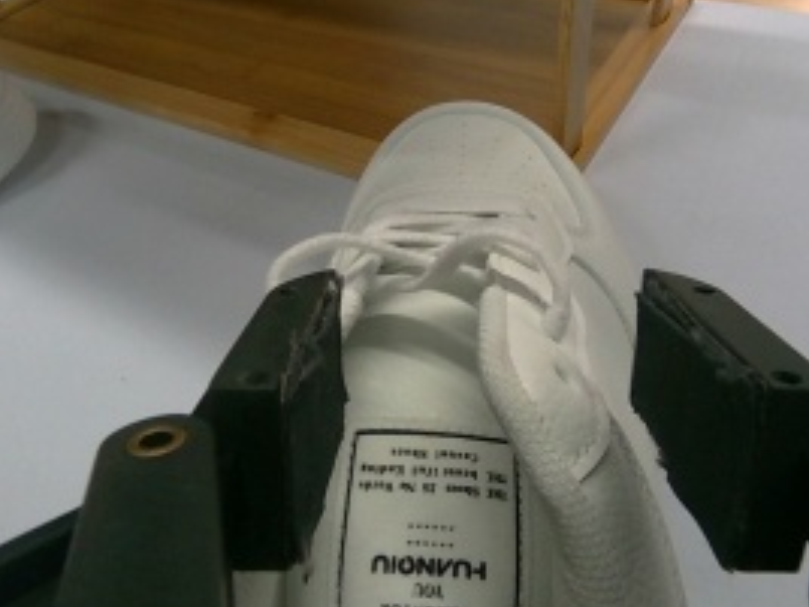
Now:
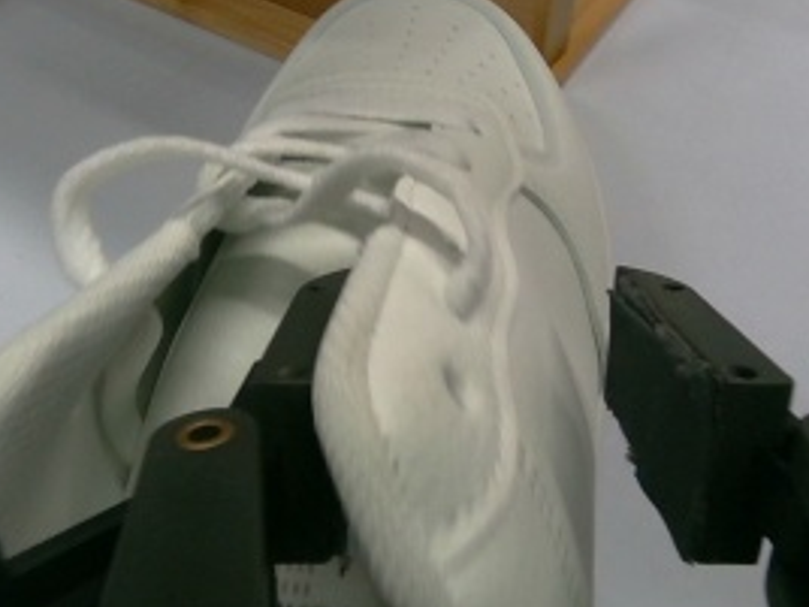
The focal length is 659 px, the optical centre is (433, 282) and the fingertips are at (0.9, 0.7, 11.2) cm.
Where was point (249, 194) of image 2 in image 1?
[378, 272]
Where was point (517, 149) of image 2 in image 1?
[563, 228]
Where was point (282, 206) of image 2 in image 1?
[408, 278]
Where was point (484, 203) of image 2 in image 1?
[549, 266]
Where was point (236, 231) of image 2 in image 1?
[373, 298]
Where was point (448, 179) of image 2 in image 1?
[521, 250]
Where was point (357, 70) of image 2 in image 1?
[429, 177]
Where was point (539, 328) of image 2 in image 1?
[601, 354]
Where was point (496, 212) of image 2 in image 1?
[561, 274]
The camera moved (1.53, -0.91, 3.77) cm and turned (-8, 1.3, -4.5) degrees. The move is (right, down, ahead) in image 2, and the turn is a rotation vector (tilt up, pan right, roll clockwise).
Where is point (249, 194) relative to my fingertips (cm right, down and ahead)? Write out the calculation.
Match in image 1: (378, 272)
Lens distortion: small
With the camera's turn undone = (378, 272) rotated by (8, -1.3, 4.5) degrees = (367, 174)
Parallax in x = 367 − 249 = 118 px
Pixels from centre = 367 − 433 = -66 px
Depth = (focal length × move right − pixels from centre × move ahead) ÷ parallax = (659 × 1.53 − (-66) × 3.77) ÷ 118 = (1008.27 − (-248.82)) ÷ 118 = 1257.09 ÷ 118 = 10.7 cm
Right of the camera = (x − centre x) × depth ÷ focal length = (249 − 433) × 10.7 ÷ 659 = -3.0 cm
Down from the camera = (y − centre y) × depth ÷ focal length = (194 − 282) × 10.7 ÷ 659 = -1.4 cm
Offset = (right, down, depth) − fingertips = (-3.0, -1.4, 10.7) − (0.9, 0.7, 11.2) = (-3.9, -2.1, -0.5) cm
Would the fingertips close on that exact spot? no
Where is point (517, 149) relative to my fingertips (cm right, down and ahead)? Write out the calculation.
Match in image 1: (563, 228)
Lens distortion: small
With the camera's turn undone = (563, 228) rotated by (8, -1.3, 4.5) degrees = (558, 144)
Parallax in x = 558 − 517 = 41 px
Pixels from centre = 558 − 433 = 125 px
Depth = (focal length × move right − pixels from centre × move ahead) ÷ parallax = (659 × 1.53 − 125 × 3.77) ÷ 41 = (1008.27 − 471.25) ÷ 41 = 537.02 ÷ 41 = 13.1 cm
Right of the camera = (x − centre x) × depth ÷ focal length = (517 − 433) × 13.1 ÷ 659 = 1.7 cm
Down from the camera = (y − centre y) × depth ÷ focal length = (149 − 282) × 13.1 ÷ 659 = -2.6 cm
Offset = (right, down, depth) − fingertips = (1.7, -2.6, 13.1) − (0.9, 0.7, 11.2) = (0.8, -3.3, 1.9) cm
Would the fingertips close on that exact spot? no
